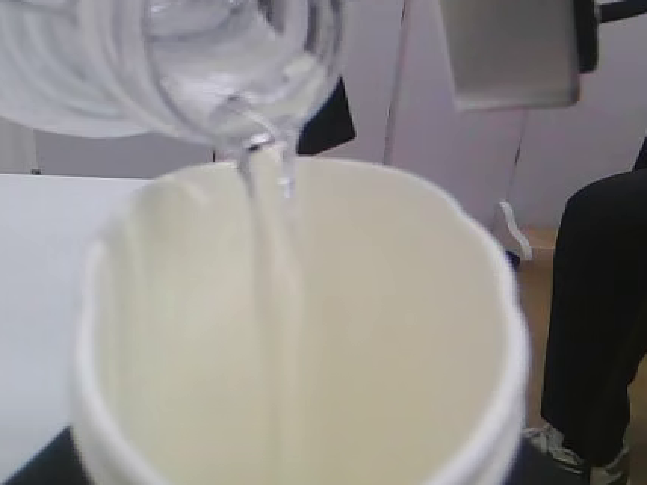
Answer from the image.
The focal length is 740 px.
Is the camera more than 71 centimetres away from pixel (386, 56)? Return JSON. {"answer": true}
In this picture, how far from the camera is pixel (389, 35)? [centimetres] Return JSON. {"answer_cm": 171.6}
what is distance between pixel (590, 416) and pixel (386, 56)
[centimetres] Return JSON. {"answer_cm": 93.2}
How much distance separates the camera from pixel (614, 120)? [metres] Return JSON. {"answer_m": 1.992}
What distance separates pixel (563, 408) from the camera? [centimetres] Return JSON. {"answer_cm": 119.6}
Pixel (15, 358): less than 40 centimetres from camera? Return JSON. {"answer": true}
